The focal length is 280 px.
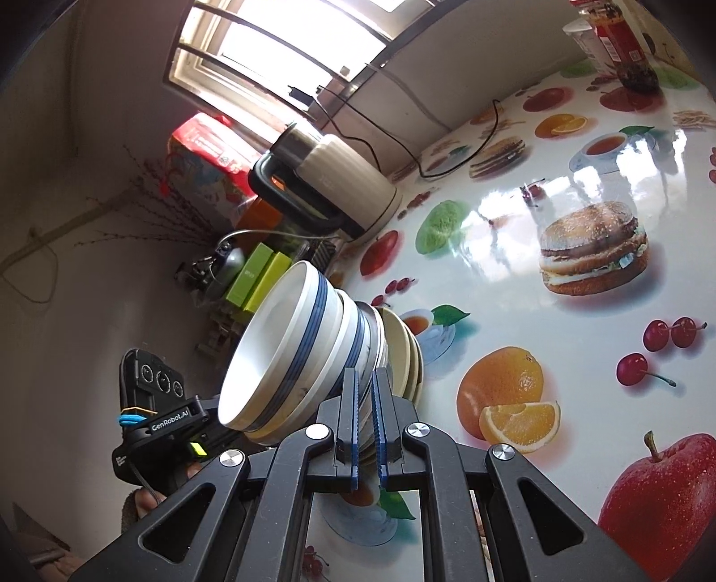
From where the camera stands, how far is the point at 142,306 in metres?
0.89

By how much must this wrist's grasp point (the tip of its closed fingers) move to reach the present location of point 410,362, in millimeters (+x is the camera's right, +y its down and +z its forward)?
(38, 7, 71)

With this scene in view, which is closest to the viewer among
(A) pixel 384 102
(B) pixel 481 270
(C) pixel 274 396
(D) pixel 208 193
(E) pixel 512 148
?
(C) pixel 274 396

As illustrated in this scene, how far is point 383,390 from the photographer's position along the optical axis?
0.341 feet

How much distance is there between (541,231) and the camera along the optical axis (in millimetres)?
189

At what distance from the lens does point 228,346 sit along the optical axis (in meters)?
0.91

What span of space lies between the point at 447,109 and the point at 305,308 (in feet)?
1.79

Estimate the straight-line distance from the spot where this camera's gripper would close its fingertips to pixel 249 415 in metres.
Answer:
0.07

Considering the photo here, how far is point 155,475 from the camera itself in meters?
0.15

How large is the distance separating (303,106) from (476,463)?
73.8 cm

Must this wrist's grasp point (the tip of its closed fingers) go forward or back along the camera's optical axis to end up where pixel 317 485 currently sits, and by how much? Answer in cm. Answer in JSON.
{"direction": "back", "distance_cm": 6.3}

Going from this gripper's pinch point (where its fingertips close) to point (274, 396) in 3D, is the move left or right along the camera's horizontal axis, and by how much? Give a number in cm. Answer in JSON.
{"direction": "left", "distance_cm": 4.3}

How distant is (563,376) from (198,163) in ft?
2.56

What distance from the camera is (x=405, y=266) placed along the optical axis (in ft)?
1.10

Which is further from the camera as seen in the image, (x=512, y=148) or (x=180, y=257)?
(x=180, y=257)

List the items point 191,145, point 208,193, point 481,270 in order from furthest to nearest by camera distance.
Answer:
point 208,193 → point 191,145 → point 481,270

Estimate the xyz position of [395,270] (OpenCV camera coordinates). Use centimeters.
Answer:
(4.8, -4.3, 34.8)

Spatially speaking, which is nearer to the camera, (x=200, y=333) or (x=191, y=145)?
(x=191, y=145)

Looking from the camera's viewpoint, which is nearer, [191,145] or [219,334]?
[191,145]

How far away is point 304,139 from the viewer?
1.277 ft

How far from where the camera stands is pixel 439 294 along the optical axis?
0.26 meters

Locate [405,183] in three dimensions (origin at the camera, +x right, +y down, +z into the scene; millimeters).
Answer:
(94, -238, 501)

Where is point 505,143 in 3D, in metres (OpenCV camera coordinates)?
(0.207, -0.225, 0.295)

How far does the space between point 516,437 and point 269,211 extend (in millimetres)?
623

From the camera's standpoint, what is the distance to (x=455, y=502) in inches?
1.88

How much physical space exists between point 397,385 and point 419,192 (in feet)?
1.13

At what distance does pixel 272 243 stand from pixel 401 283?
1.411 feet
